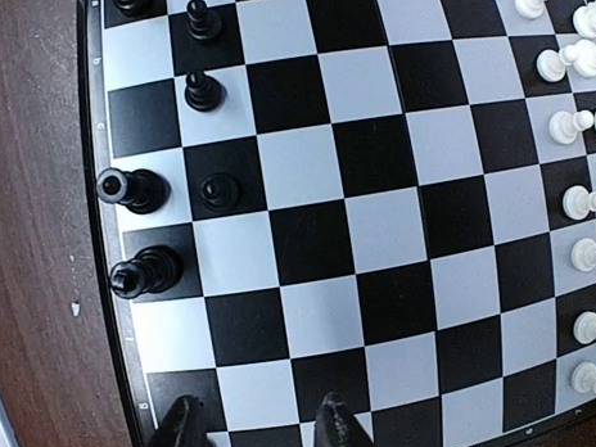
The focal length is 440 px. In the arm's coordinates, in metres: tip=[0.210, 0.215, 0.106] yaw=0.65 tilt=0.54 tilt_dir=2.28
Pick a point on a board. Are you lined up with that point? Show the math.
Board: at (387, 267)
Going straight down, the gripper lands at: (265, 337)
Gap right in the image ≈ 0.051 m
Gap up in the image ≈ 0.027 m
Image right, in the arm's axes = (cos(yaw), sin(yaw)) = (cos(0.65), sin(0.65)) = (0.796, 0.605)
Image up, in the arm's axes = (-sin(yaw), cos(yaw)) = (-0.605, 0.796)
Move = gap right * image right + gap up * image up = 0.051 * (0.796, 0.605) + 0.027 * (-0.605, 0.796) = (0.024, 0.052) m
Goal = tip + move = (0.210, 0.215) + (0.024, 0.052) = (0.234, 0.267) m
Length of the move = sqrt(0.024^2 + 0.052^2) = 0.057 m
Lined up (within 0.02 m)? 0.057 >= 0.02, so no
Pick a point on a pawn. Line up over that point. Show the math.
Pawn: at (581, 202)
Going straight down, the gripper lands at: (265, 337)
Gap right in the image ≈ 0.149 m
Gap up in the image ≈ 0.050 m
Image right, in the arm's axes = (cos(yaw), sin(yaw)) = (cos(0.65), sin(0.65)) = (0.796, 0.605)
Image up, in the arm's axes = (-sin(yaw), cos(yaw)) = (-0.605, 0.796)
Move = gap right * image right + gap up * image up = 0.149 * (0.796, 0.605) + 0.050 * (-0.605, 0.796) = (0.088, 0.130) m
Goal = tip + move = (0.210, 0.215) + (0.088, 0.130) = (0.298, 0.345) m
Length of the move = sqrt(0.088^2 + 0.130^2) = 0.157 m
Already lined up (within 0.02 m)? 0.157 >= 0.02, so no
